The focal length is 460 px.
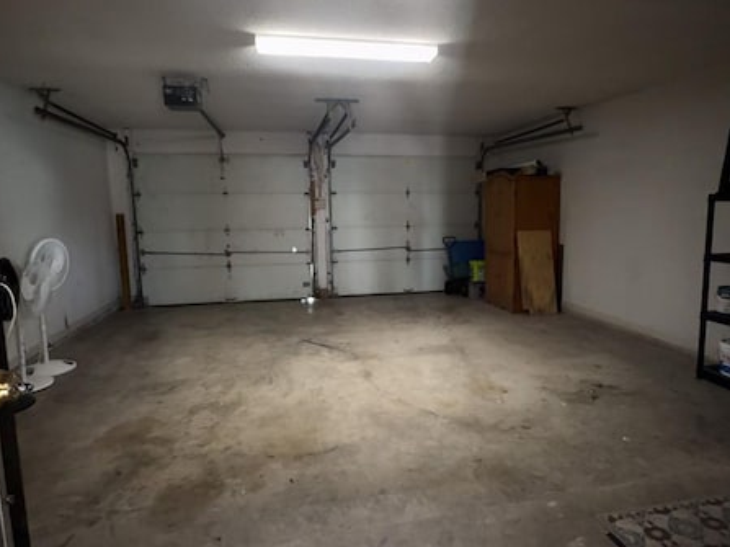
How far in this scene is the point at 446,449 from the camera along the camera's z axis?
250 cm

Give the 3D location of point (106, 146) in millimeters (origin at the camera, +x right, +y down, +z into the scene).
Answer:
(-3434, -1704, 6211)

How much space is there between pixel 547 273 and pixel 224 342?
12.6ft

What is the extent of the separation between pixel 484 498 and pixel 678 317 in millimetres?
3020

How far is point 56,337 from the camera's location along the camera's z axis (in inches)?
182

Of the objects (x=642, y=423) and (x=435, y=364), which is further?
(x=435, y=364)

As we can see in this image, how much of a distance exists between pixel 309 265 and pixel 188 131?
8.10 feet

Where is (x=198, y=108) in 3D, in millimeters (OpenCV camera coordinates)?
(-1414, -1408, 3940)

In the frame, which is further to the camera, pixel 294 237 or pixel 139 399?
pixel 294 237

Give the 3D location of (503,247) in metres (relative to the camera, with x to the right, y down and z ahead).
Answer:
(1.76, -0.33, 5.76)

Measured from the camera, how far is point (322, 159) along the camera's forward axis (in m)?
6.66

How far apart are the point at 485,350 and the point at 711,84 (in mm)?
2826

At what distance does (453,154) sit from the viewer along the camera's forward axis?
705 centimetres

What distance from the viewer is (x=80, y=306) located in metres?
5.22

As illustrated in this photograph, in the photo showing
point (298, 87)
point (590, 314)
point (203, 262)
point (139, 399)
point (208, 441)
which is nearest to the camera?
point (208, 441)

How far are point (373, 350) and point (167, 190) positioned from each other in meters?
4.02

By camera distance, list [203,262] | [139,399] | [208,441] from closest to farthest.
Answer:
[208,441]
[139,399]
[203,262]

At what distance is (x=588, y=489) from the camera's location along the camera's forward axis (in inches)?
83.7

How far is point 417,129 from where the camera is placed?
21.1ft

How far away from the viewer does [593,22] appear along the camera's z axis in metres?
2.60

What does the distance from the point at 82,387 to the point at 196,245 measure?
11.0ft

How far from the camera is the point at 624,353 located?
3.99 metres

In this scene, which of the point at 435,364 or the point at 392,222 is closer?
the point at 435,364
